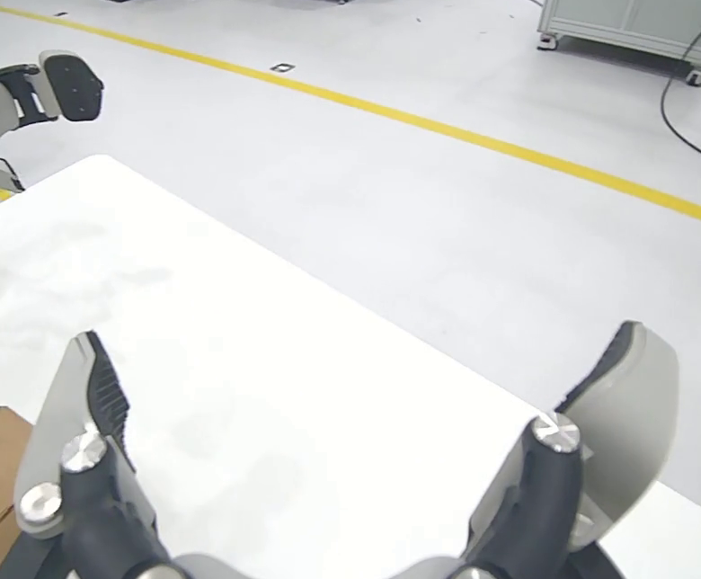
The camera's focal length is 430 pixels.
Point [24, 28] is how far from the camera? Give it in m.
2.795 meters
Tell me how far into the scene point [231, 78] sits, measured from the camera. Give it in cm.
235.4 centimeters
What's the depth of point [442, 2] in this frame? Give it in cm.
336.9 centimeters
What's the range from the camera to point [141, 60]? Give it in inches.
101.3 inches
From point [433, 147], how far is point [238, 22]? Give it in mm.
2030 millimeters
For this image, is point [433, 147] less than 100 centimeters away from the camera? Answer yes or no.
no
